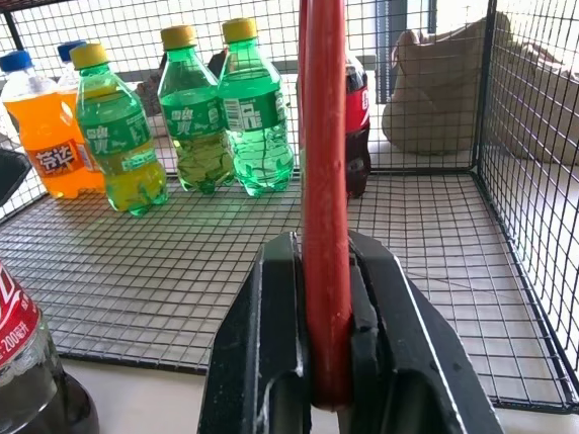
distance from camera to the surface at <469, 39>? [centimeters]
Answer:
35.6 centimeters
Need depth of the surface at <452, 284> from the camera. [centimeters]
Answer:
26.3 centimeters
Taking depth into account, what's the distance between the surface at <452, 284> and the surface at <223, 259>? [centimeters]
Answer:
16.7 centimeters
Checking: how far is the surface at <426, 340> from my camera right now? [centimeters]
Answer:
6.3 centimeters
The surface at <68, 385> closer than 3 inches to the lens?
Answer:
No
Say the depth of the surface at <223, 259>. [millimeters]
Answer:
314 millimeters
